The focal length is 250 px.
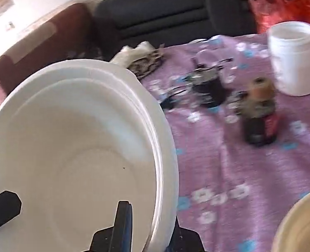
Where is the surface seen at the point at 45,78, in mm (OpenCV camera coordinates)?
(-69, -31, 149)

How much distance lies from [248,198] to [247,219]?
0.029m

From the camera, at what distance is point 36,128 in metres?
0.163

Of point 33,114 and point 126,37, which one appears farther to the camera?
point 126,37

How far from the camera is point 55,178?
166mm

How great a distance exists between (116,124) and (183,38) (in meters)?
1.425

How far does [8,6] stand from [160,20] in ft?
5.484

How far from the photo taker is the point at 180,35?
146.4 cm

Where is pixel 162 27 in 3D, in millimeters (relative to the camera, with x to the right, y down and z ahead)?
(53, -610, 1495)

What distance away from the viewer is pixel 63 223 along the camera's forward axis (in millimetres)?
157

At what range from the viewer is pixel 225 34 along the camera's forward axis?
1.313 metres

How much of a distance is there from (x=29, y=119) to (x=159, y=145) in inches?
4.17

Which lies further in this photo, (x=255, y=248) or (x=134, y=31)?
(x=134, y=31)

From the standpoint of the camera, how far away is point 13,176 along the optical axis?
0.160 metres

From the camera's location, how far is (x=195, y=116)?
45.4 centimetres

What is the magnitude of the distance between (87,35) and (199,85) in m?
1.581

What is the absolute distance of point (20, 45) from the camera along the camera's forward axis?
1.326 meters

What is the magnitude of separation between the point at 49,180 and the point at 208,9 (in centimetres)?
140.4

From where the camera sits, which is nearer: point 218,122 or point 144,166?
point 144,166

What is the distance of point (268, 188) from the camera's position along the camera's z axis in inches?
11.44

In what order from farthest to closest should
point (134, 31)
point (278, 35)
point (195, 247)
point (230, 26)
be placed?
point (134, 31) > point (230, 26) > point (278, 35) > point (195, 247)

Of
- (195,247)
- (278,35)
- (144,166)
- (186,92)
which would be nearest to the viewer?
(195,247)

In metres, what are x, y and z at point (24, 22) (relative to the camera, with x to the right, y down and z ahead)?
(-1.268, -1.047, 2.120)
